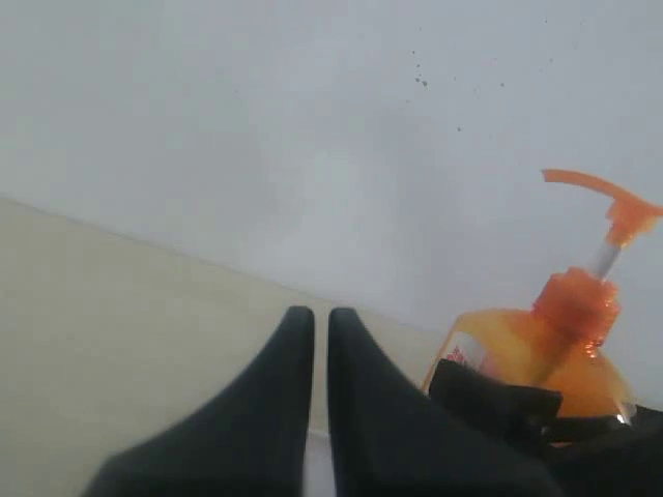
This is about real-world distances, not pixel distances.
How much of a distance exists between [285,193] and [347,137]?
0.358 ft

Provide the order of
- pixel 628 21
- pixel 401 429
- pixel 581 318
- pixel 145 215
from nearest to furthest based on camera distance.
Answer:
pixel 401 429
pixel 581 318
pixel 628 21
pixel 145 215

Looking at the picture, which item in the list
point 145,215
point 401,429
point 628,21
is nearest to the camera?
point 401,429

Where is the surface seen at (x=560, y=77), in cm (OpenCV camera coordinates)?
(27.5, -17.6, 61.0)

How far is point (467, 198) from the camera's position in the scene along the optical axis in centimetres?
66.3

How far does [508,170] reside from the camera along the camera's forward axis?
649mm

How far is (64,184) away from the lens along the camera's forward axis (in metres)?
0.676

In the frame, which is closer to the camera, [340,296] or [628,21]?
[628,21]

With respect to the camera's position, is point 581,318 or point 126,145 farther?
point 126,145

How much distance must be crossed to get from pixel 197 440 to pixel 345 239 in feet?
2.055

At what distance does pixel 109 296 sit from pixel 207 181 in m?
0.190

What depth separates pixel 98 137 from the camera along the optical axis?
0.652 meters

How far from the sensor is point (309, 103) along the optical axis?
0.628 meters

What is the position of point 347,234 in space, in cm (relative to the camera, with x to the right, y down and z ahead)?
(2.4, 1.2, 68.4)

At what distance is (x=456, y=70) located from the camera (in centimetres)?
61.1

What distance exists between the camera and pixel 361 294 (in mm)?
715

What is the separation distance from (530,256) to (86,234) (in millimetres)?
590

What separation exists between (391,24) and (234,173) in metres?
0.264

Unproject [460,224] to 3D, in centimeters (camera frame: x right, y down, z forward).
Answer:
(17.3, -0.2, 67.5)

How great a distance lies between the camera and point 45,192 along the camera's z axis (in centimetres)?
68.1

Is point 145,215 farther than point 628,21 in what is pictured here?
Yes

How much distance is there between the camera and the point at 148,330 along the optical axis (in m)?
0.523

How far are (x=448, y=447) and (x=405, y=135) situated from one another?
1.963 feet
